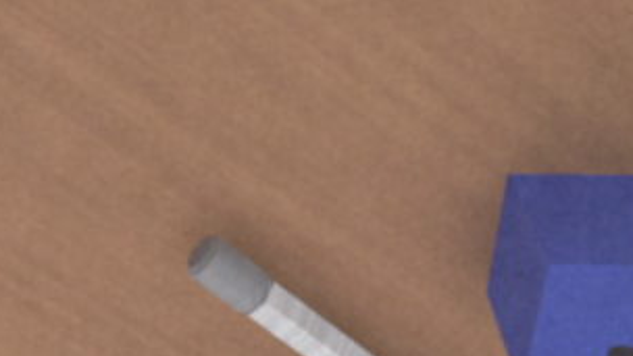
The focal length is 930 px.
<question>Say the depth of the block at (598, 277). Answer in meters.</question>
<answer>0.125</answer>
<question>Does the gap between the lens and the spot at pixel (571, 246) exceed 0.05 metres?</question>
<answer>yes</answer>
<question>Check whether the distance from the camera to the spot at pixel (444, 113) is below 0.09 metres.</question>
<answer>no</answer>
<question>How far from the camera would you say the spot at pixel (465, 234) is (meters)?</question>
<answer>0.148</answer>
<question>How far off is the spot at pixel (440, 92) from whoever took this picture (meters)?</question>
<answer>0.135</answer>
